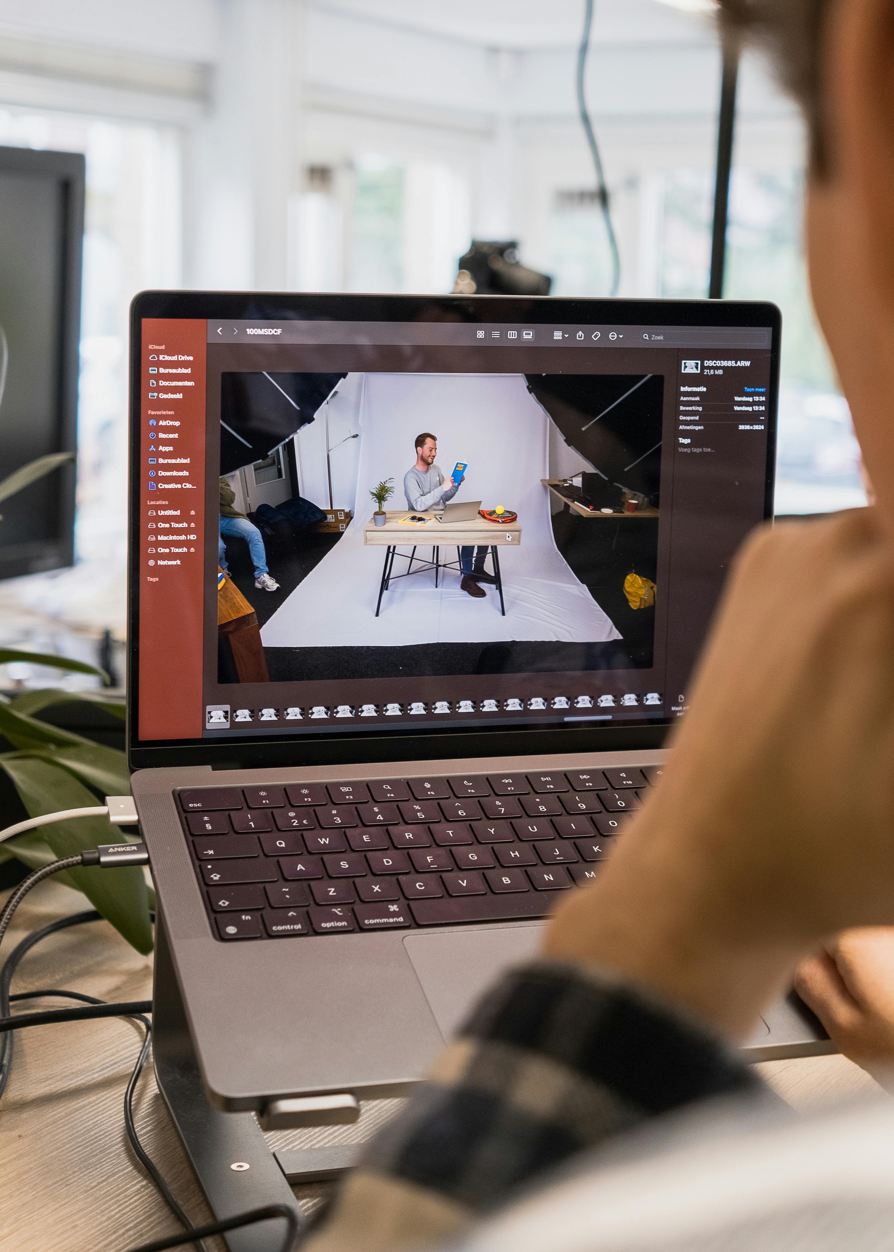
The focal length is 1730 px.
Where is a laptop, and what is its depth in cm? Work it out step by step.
Position in the image: (434, 699)
Endpoints: (247, 1106), (535, 298)
Size in pixels = √((535 − 247)² + (1106 − 298)²) = 858 px
Physical size ≈ 38.4 cm
Depth = focal length × physical size ÷ size in pixels = 1730 × 38.4 ÷ 858 = 77.4 cm
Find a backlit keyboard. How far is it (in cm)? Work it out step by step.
Position in the image: (402, 848)
Endpoints: (195, 870), (624, 822)
Size in pixels = √((624 − 195)² + (870 − 822)²) = 432 px
Physical size ≈ 18.1 cm
Depth = focal length × physical size ÷ size in pixels = 1730 × 18.1 ÷ 432 = 72.5 cm
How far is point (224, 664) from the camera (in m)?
0.773
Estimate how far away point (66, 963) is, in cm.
81.4
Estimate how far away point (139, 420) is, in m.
0.758
